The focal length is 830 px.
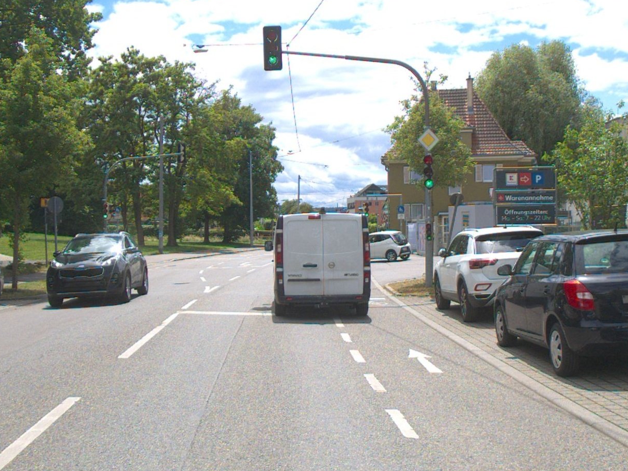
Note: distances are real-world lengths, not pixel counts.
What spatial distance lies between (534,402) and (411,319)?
7.53m

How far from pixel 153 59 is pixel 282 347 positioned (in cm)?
6448

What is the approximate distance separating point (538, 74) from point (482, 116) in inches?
457

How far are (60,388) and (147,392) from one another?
97 centimetres

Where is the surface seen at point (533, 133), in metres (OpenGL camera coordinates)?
(19.32, 8.55, -74.02)

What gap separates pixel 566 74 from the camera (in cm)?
7883

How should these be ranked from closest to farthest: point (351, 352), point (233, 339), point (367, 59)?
1. point (351, 352)
2. point (233, 339)
3. point (367, 59)

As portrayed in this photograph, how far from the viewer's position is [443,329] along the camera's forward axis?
13577 millimetres

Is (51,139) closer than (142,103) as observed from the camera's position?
Yes

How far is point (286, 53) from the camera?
21.0 m

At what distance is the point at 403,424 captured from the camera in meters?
6.91

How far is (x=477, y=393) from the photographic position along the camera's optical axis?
27.2ft

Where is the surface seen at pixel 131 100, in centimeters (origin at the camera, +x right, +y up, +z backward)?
(-1523, 1077, -6922)

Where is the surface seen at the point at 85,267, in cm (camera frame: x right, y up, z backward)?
(-536, -71, -1945)

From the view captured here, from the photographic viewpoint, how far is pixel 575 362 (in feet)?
29.4

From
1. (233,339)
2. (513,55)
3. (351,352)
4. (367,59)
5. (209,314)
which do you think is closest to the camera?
(351,352)

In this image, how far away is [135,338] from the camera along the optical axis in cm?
1235

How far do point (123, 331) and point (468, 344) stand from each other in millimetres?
5455

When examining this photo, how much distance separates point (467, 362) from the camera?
1029 centimetres

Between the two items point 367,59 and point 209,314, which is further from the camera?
point 367,59

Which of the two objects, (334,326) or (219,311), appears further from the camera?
(219,311)

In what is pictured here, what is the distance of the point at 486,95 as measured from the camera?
75296 mm

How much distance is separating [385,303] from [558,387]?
34.8 ft
